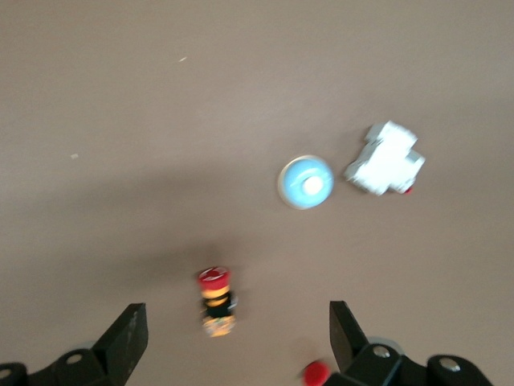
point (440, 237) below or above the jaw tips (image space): above
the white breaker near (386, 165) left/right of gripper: right
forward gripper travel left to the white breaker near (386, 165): 20.8 centimeters
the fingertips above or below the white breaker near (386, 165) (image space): below
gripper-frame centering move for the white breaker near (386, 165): 16.3 centimeters to the right / 7.0 centimeters up
